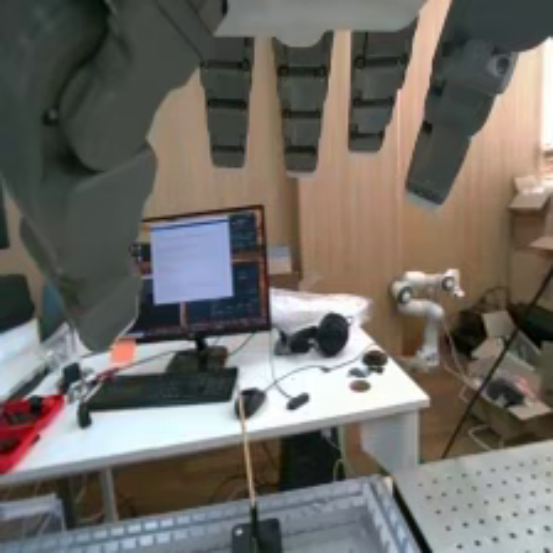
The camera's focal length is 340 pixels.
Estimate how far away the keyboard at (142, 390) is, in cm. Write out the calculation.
Actual span ≈ 41.6 cm
Edges: (94, 394), (232, 385)
Span in the image = sqrt((232 - 94)^2 + (394 - 385)^2) = 138 px
Distance from the camera = focal length * actual span / span in the image = 340 * 41.6 / 138 = 102.5 cm
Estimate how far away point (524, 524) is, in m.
0.45
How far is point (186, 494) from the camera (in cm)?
178.5
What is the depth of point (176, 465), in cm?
198.9
